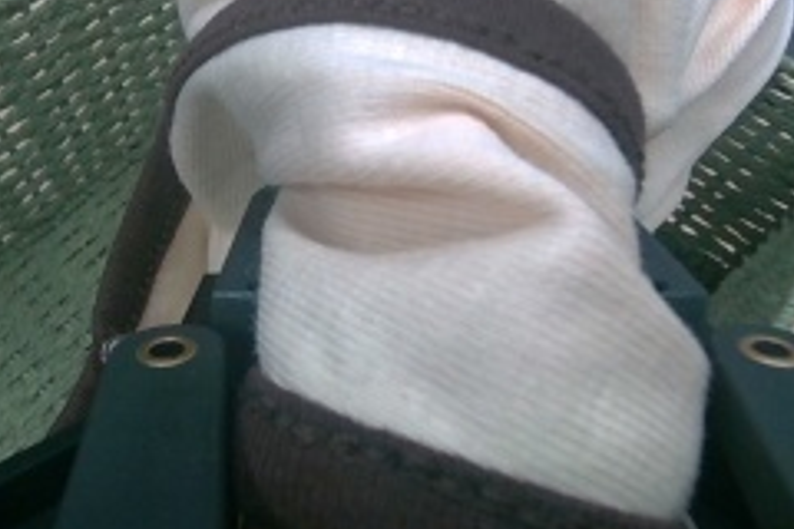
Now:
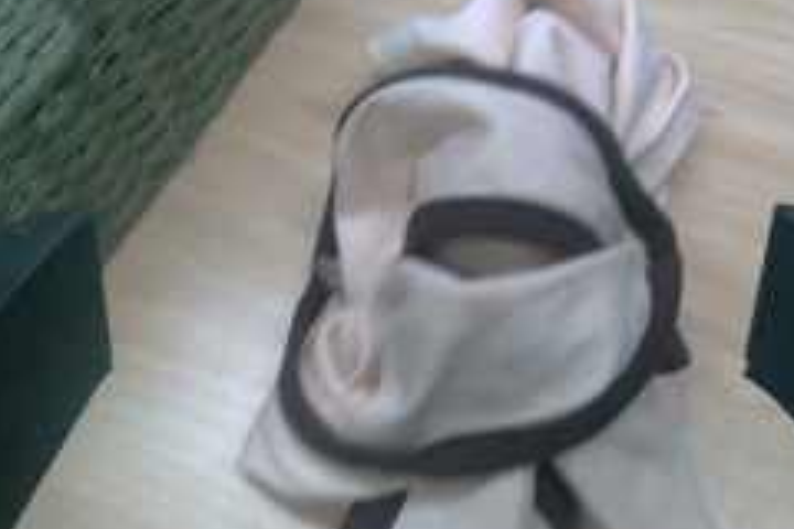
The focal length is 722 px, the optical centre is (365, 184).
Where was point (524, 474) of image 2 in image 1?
out of view
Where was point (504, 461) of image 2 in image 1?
out of view
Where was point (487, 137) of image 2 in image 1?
out of view
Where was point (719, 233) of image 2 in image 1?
out of view
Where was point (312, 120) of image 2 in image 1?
hidden
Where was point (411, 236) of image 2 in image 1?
out of view
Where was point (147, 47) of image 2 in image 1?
hidden
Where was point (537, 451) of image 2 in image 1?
out of view
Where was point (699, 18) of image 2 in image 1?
out of view
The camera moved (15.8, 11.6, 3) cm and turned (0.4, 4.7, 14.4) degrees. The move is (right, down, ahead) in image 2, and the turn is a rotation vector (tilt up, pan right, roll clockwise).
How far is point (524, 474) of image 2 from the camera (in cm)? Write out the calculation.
Match in image 1: out of view, so can't triangulate
Estimated depth ≈ 15.0 cm
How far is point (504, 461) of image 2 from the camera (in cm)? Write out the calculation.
Match in image 1: out of view, so can't triangulate
Estimated depth ≈ 15.0 cm
